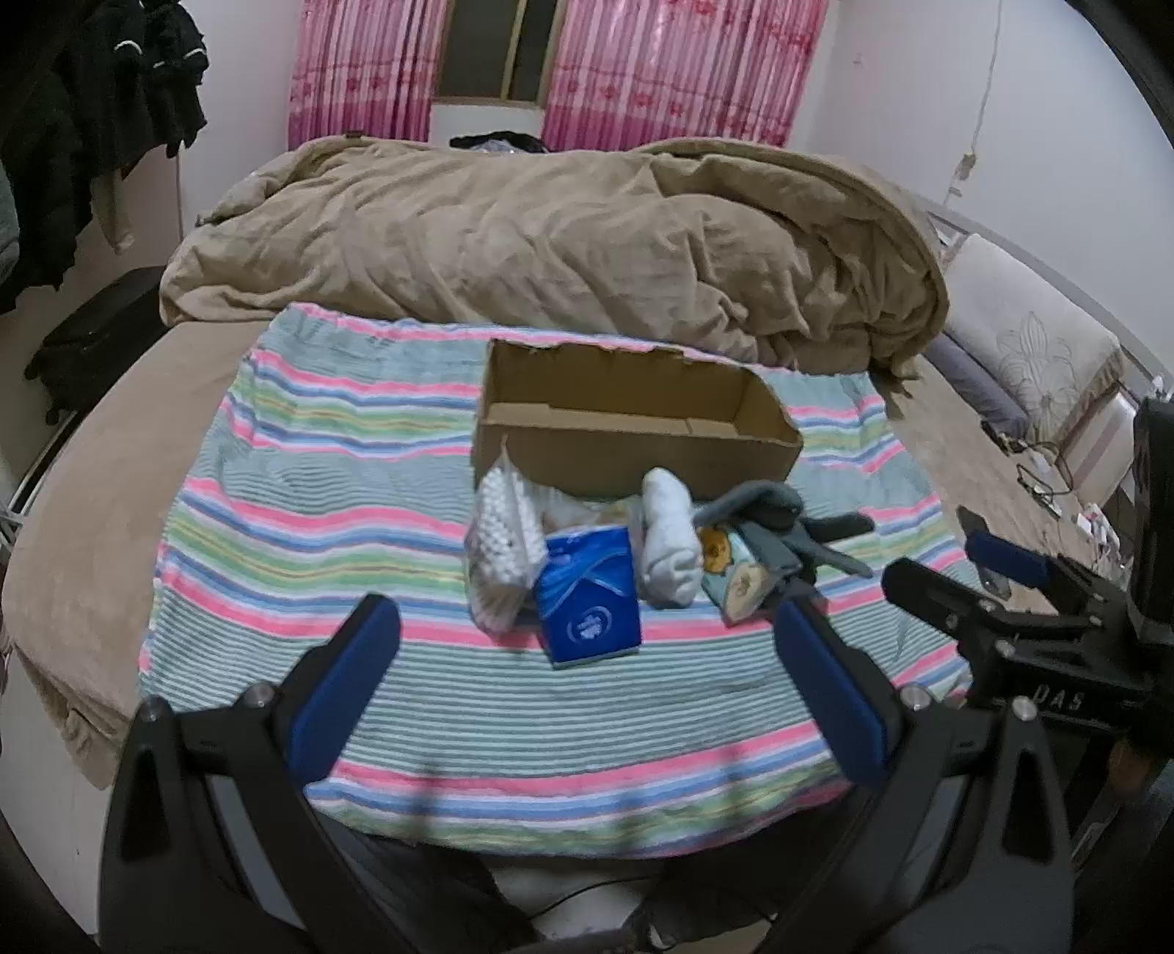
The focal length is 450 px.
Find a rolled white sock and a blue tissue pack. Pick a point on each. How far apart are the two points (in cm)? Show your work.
Rolled white sock: pixel (668, 544), depth ≈ 26.7 cm
Blue tissue pack: pixel (588, 595), depth ≈ 24.5 cm
Gap across the image ≈ 5.5 cm
Depth gap = 26.7 - 24.5 = 2.2 cm
Distance = sqrt(gap across the image^2 + depth gap^2) = sqrt(5.5^2 + 2.2^2) = 5.9 cm
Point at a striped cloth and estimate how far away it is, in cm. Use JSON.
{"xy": [316, 470], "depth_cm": 30.7}
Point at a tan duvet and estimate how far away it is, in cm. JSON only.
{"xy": [558, 235], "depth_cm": 50.0}
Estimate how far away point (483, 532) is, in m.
0.228
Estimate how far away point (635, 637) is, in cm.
25.1
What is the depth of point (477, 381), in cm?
43.2
